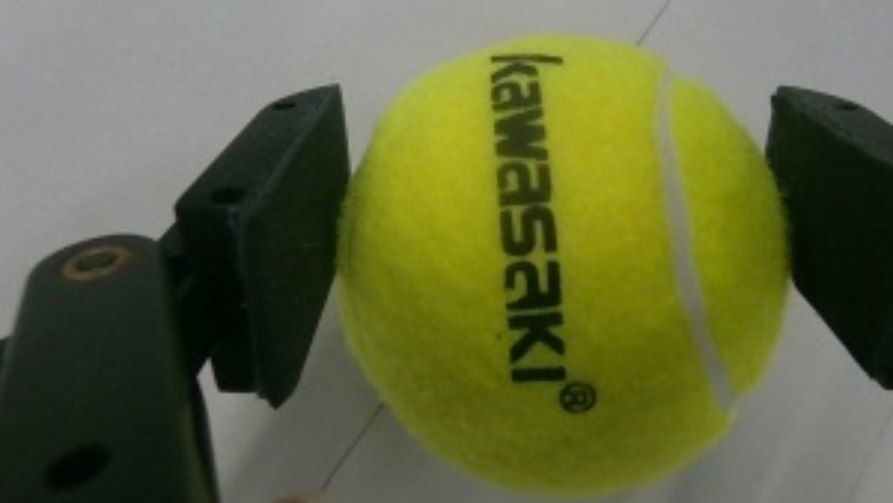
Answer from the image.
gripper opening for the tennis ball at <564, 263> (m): 0.05
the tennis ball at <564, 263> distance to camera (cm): 6
